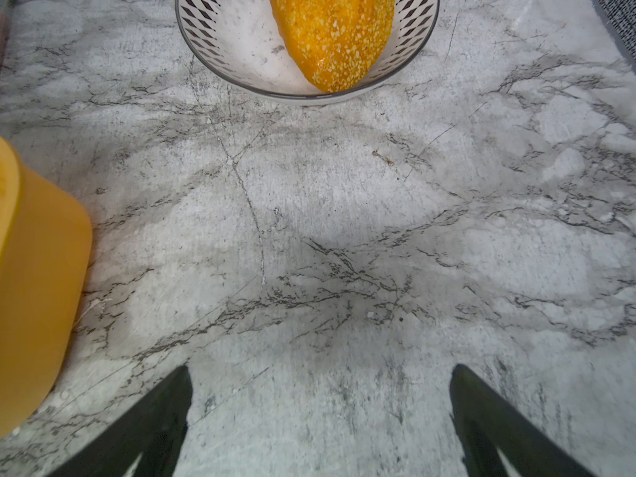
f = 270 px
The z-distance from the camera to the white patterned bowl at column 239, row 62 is 22.7 cm.
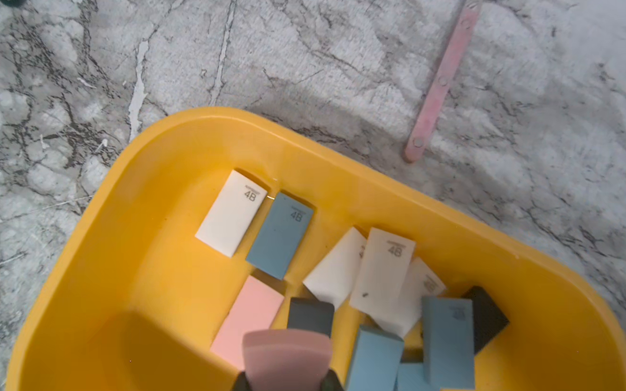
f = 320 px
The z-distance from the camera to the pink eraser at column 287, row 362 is 7.9 cm.
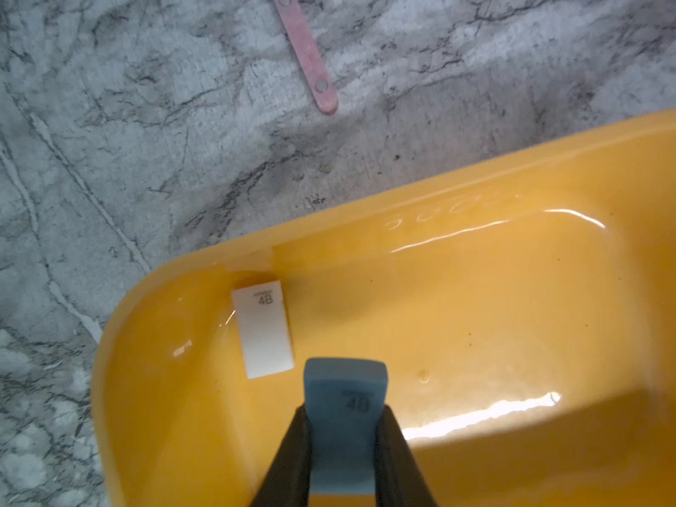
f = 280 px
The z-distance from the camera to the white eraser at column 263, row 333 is 14.4 cm.
